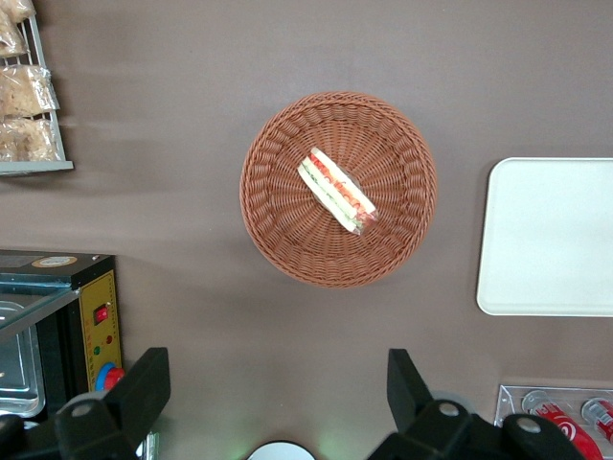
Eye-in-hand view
**Question:** In this picture, how far from the camera is pixel (599, 389), in millimeters? A rough figure will do. Answer in JSON.
**Answer:** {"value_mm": 666}

**Question:** is pixel (263, 427) further away than 1300 mm from cam
Answer in JSON.
**Answer:** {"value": false}

**Question:** In three-dimensional space, how far apart are pixel (204, 20) and pixel (599, 389), in millimeters? A rough figure will do. Answer in JSON.
**Answer:** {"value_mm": 917}

**Question:** distance from camera to pixel (580, 111), in millimeters? A rough figure will do. Answer in JSON.
**Answer:** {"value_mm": 569}

**Question:** How much more depth does pixel (228, 258) have than pixel (554, 429), in millimeters? A rough figure will do. Answer in JSON.
**Answer:** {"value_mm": 547}

**Question:** Pixel (504, 177) is how far from pixel (228, 258), in millimeters? A rough figure will do. Answer in JSON.
**Answer:** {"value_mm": 473}

